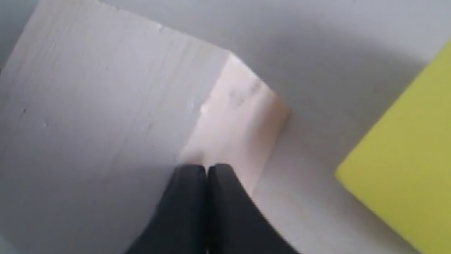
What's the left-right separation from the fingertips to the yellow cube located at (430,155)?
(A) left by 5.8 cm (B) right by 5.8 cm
B
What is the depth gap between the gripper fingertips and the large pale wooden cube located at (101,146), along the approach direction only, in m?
0.013 m
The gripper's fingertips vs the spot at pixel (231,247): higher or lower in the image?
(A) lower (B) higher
B
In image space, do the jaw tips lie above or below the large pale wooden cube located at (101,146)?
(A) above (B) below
B
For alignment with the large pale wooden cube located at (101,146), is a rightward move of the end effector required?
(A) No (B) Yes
A
